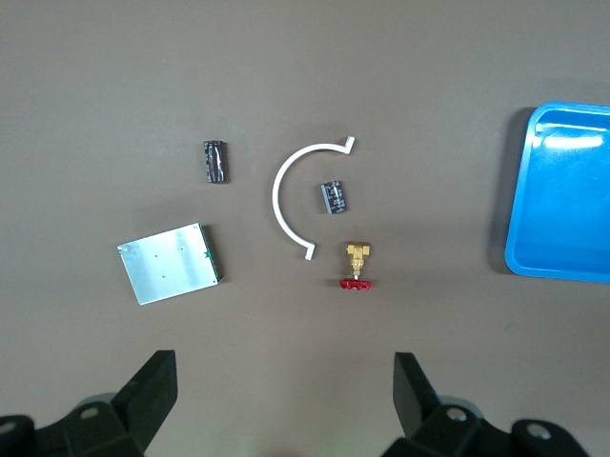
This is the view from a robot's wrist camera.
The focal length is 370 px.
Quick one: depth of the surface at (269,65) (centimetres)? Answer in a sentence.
I'd say 55 centimeters.

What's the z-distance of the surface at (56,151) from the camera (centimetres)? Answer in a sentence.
The surface at (56,151) sits about 57 centimeters away.

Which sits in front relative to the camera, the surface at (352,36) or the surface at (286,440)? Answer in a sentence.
The surface at (352,36) is nearer.

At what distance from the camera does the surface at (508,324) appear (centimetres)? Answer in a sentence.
The camera is 62 centimeters from the surface at (508,324).

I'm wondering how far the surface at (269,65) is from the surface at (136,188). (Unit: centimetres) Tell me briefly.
Roughly 28 centimeters.

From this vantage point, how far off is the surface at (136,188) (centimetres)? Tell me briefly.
Looks like 58 centimeters.

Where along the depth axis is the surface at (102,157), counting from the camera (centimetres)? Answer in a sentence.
The depth is 57 centimeters.

